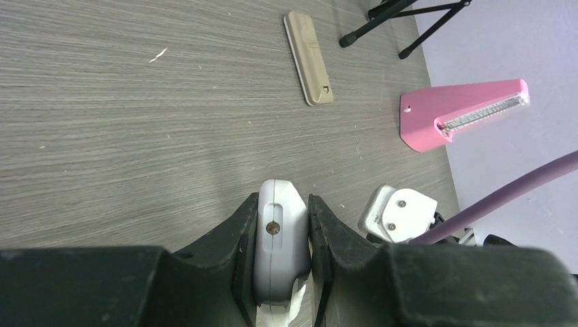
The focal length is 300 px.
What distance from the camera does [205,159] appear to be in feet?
0.966

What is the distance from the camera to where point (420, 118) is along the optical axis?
22.00 inches

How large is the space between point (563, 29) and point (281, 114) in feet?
2.025

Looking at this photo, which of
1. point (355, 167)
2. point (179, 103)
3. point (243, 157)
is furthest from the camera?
point (355, 167)

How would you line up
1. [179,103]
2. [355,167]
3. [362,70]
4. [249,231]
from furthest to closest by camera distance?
[362,70], [355,167], [179,103], [249,231]

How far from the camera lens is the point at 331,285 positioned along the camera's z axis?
63mm

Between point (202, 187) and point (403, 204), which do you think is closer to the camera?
point (403, 204)

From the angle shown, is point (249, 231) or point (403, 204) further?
point (403, 204)

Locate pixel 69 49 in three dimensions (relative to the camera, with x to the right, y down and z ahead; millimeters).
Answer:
(-175, -92, 233)

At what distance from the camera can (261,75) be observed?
1.192ft

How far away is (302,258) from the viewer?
103mm

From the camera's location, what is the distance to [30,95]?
0.211m

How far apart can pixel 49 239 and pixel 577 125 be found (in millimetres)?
844

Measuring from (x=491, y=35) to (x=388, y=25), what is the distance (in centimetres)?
24.2

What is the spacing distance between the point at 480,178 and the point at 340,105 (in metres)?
0.476

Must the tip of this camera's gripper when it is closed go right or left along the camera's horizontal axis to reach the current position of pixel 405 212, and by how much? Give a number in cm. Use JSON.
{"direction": "right", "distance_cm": 9.1}

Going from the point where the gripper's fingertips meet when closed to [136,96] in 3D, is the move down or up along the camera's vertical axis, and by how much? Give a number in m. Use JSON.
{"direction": "up", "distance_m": 0.079}

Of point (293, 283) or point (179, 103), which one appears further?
point (179, 103)

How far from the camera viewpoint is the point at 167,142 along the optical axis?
27.2 centimetres

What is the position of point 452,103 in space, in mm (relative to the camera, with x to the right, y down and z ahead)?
(296, -110, 527)

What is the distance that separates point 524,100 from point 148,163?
55.4cm

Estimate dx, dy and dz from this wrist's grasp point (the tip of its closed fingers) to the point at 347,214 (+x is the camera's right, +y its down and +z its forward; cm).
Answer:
(8.9, 5.5, 28.0)

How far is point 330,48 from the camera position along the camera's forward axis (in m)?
0.471

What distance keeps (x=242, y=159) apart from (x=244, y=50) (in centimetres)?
13.5

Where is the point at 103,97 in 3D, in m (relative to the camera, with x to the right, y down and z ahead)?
(-0.154, -0.055, 0.242)

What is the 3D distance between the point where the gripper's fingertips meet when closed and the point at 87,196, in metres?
0.169

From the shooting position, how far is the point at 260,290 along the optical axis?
0.098m
